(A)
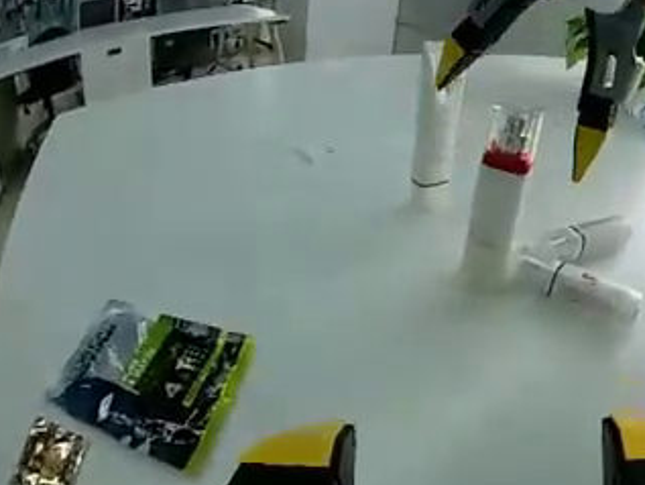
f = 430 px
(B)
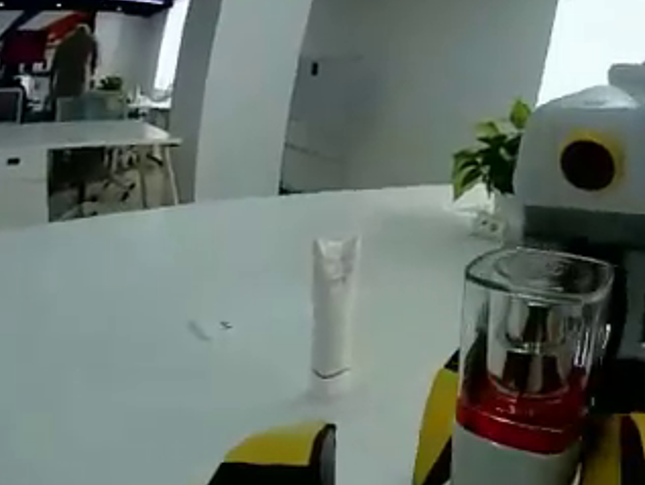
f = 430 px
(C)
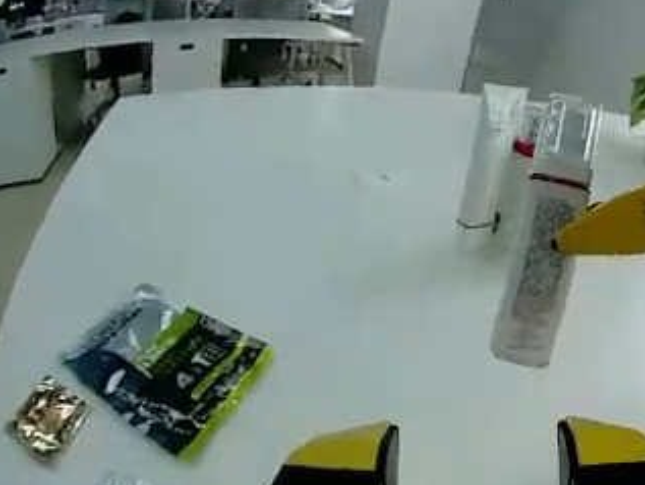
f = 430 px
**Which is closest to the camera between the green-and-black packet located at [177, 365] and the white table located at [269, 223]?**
the green-and-black packet

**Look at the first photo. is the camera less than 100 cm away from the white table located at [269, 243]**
yes

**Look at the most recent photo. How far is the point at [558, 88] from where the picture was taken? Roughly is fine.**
260 cm

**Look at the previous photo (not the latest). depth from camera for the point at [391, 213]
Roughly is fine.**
122 cm

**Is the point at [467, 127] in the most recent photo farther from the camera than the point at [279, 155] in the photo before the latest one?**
no

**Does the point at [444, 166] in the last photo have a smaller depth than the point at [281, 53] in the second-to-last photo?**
yes

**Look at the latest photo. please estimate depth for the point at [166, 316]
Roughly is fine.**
35 cm

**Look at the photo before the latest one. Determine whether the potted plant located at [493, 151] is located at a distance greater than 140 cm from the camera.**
no

